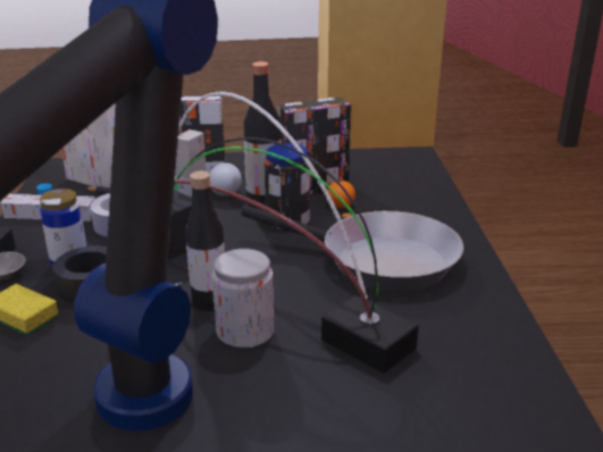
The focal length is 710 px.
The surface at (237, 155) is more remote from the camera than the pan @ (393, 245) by 0.4 metres.
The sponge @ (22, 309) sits 1.1 metres from the camera.
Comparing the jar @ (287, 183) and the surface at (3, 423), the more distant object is the jar @ (287, 183).
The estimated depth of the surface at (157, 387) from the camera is 0.9 metres.
